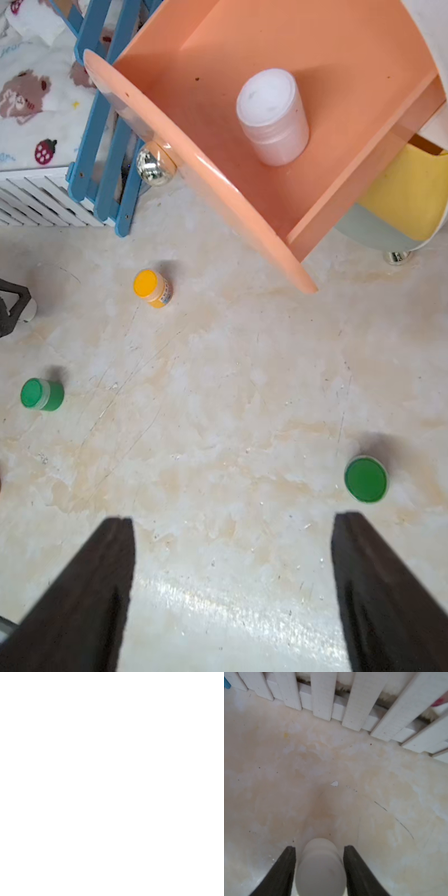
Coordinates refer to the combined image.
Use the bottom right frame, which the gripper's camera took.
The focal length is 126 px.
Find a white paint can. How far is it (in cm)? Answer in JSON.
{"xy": [320, 867], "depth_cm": 8.2}
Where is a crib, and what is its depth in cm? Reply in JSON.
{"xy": [355, 701], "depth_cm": 9.6}
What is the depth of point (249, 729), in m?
0.131
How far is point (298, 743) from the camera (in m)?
0.130
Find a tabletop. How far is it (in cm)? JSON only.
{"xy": [234, 769], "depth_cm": 12.6}
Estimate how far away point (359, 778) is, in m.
0.125
